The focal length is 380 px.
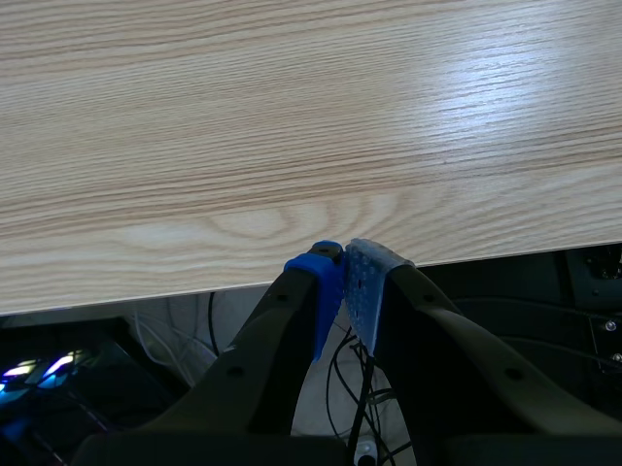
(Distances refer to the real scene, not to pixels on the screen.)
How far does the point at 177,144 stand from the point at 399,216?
4.51 inches

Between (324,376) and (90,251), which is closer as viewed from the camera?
(90,251)

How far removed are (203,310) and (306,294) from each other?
3.015ft

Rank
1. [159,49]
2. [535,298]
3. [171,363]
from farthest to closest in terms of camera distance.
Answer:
[171,363]
[535,298]
[159,49]

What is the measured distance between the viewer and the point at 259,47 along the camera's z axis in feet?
0.632

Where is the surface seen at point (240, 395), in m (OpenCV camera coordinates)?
(-0.012, 0.025, 0.062)

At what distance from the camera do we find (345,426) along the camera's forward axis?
34.40 inches

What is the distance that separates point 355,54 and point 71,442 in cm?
87.6

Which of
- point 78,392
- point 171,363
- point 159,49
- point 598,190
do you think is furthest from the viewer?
point 171,363

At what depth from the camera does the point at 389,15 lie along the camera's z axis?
7.42 inches

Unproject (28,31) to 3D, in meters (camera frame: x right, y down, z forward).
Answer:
(-0.155, -0.114, 0.206)

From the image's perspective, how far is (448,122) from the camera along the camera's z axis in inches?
7.04

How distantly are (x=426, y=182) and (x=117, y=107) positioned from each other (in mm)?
160

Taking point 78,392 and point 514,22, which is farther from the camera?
point 78,392

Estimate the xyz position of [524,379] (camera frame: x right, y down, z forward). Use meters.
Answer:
(0.035, 0.023, 0.064)

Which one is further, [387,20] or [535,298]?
[535,298]

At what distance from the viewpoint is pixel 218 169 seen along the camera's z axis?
0.186m

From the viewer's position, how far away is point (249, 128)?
187 mm

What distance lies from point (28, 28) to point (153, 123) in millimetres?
94

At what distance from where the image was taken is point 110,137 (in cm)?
19.4

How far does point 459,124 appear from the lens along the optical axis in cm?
17.8

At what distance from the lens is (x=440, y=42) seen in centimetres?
18.4

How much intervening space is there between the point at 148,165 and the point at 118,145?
0.020m
